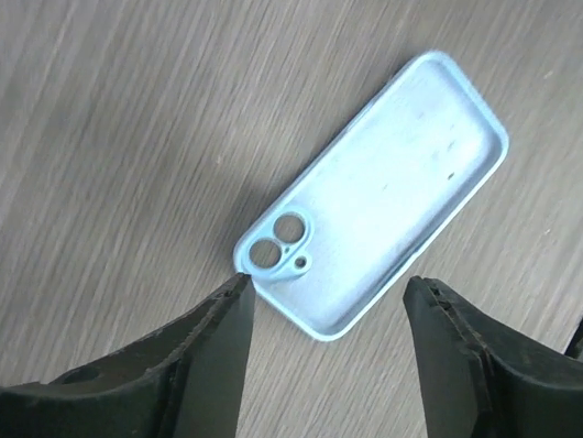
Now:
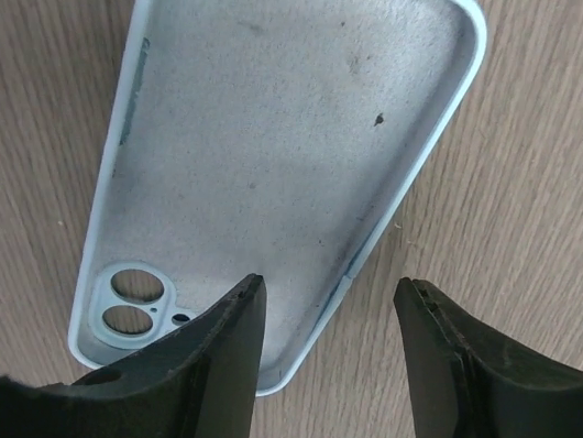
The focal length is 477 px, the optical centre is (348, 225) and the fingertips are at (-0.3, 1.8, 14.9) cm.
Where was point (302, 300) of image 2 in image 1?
[375, 273]
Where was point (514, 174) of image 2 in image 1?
[495, 231]
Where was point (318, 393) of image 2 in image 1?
[343, 367]
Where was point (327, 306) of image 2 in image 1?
[386, 282]
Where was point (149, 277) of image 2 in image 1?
[297, 225]
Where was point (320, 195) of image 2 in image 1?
[411, 206]
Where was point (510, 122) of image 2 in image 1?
[499, 202]
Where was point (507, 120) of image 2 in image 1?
[498, 200]
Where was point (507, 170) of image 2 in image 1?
[493, 228]
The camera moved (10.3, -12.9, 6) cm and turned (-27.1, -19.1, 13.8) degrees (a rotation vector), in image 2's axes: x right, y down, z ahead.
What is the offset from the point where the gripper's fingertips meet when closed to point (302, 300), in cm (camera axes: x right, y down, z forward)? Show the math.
In image 1: (375, 273)
Lens distortion: small
Without the rotation = (375, 273) rotated by (27.1, 19.1, -13.8) degrees = (537, 1)
Shift in y = 1 − 300 = -299 px
Pixels from centre = 1 − 225 = -224 px
Depth = (focal length × move down − pixels from centre × move ahead) / shift = (477 × (-12.9) − (-224) × 6) / (-299) = (-6153.3 − (-1344)) / (-299) = -4809.3 / (-299) = 16.1 cm
Right of the camera = (x − centre x) × depth / focal length = (302 − 348) × 16.1 / 477 = -1.6 cm
Down from the camera = (y − centre y) × depth / focal length = (300 − 225) × 16.1 / 477 = 2.5 cm
From the fingertips = (right, down, depth) − fingertips = (-1.6, 2.5, 16.1) − (-0.3, 1.8, 14.9) = (-1.3, 0.7, 1.2) cm
Between the fingers? maybe
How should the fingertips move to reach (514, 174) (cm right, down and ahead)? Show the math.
In image 1: (495, 231)
Lens distortion: small
Without the rotation = (495, 231) rotated by (27.1, 19.1, -13.8) degrees = (703, -113)
Shift in y = -113 − 174 = -287 px
Pixels from centre = -113 − 225 = -338 px
Depth = (focal length × move down − pixels from centre × move ahead) / shift = (477 × (-12.9) − (-338) × 6) / (-287) = (-6153.3 − (-2028)) / (-287) = -4125.3 / (-287) = 14.4 cm
Right of the camera = (x − centre x) × depth / focal length = (514 − 348) × 14.4 / 477 = 5.0 cm
Down from the camera = (y − centre y) × depth / focal length = (174 − 225) × 14.4 / 477 = -1.5 cm
From the fingertips = (right, down, depth) − fingertips = (5.0, -1.5, 14.4) − (-0.3, 1.8, 14.9) = (5.3, -3.3, -0.5) cm
Between the fingers? no
